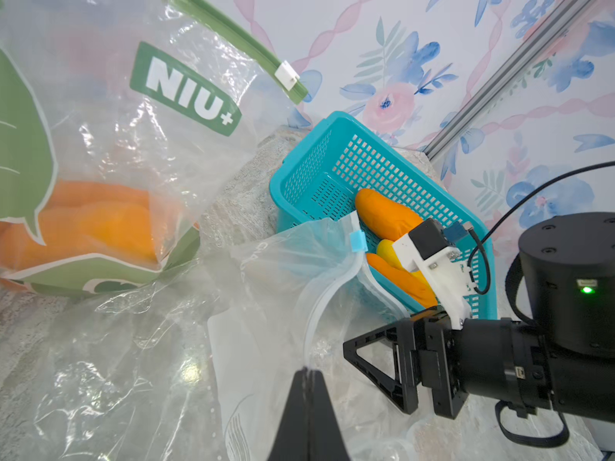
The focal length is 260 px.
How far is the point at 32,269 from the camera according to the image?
0.554 ft

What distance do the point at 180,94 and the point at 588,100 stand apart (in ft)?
2.431

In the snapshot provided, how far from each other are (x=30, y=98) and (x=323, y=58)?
1.484 ft

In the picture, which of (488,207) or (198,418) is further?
(488,207)

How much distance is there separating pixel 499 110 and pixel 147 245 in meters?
0.801

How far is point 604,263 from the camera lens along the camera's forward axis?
0.129 metres

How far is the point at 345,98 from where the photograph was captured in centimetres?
56.5

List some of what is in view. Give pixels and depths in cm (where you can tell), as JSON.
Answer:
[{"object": "orange mango", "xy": [385, 215], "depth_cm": 46.2}, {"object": "clear zip-top bag", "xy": [265, 287]}, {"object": "blue slider", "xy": [357, 240]}, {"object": "teal basket", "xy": [305, 167]}]

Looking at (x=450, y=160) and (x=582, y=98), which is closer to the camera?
(x=582, y=98)

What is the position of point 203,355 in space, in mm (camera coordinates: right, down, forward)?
(-114, 128, 282)

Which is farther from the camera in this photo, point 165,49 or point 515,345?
point 515,345

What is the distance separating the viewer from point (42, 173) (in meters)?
0.148

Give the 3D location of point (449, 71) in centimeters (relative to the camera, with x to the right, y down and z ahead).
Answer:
(31.8, -33.4, 58.1)

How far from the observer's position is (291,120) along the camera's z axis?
22.31 inches

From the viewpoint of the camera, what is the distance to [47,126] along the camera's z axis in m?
0.140

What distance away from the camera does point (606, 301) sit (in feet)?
0.435

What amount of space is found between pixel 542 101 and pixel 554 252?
0.630 metres

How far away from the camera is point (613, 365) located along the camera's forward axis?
0.475 feet
